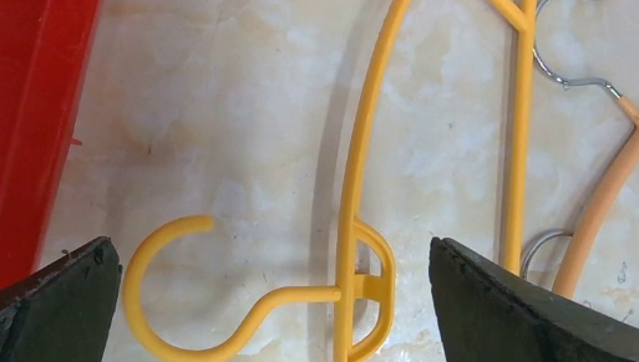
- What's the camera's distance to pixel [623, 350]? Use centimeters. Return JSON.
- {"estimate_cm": 7.8}
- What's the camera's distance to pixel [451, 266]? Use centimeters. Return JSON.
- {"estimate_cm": 13.4}
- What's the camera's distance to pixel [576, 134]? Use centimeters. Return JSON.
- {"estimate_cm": 27.5}
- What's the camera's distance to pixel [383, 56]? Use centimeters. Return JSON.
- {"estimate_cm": 22.7}
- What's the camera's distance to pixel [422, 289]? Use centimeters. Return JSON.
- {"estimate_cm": 25.5}
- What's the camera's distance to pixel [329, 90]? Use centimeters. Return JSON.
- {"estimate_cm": 24.3}
